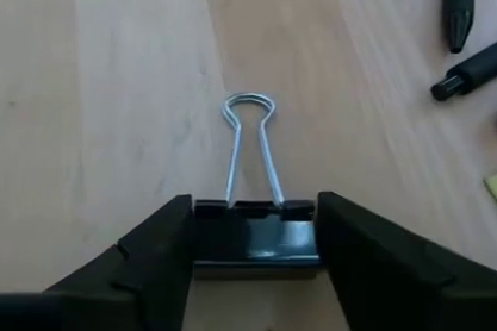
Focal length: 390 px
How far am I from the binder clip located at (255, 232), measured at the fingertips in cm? 1.3
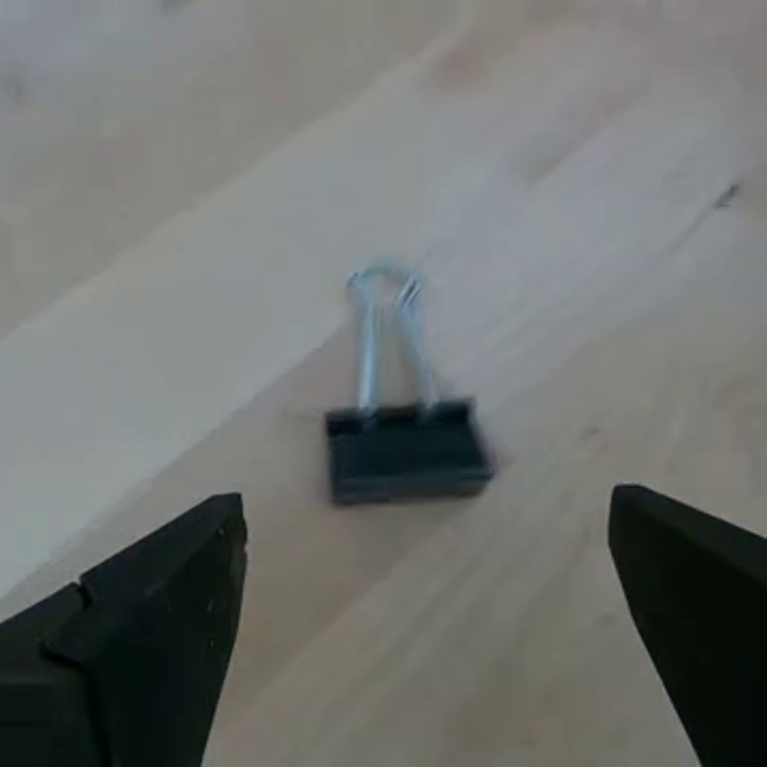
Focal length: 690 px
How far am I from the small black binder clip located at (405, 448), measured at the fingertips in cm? 3.7
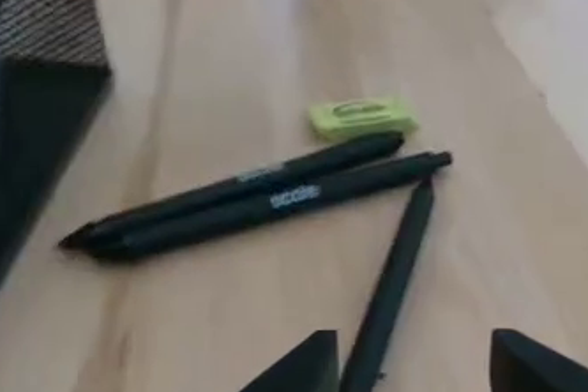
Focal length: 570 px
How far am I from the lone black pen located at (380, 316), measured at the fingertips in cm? 7.2
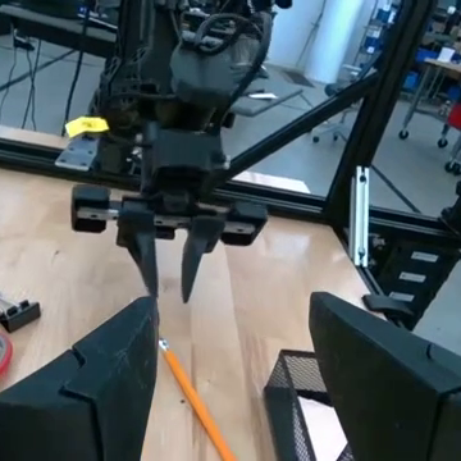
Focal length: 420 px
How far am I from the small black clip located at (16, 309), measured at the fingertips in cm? 30.6
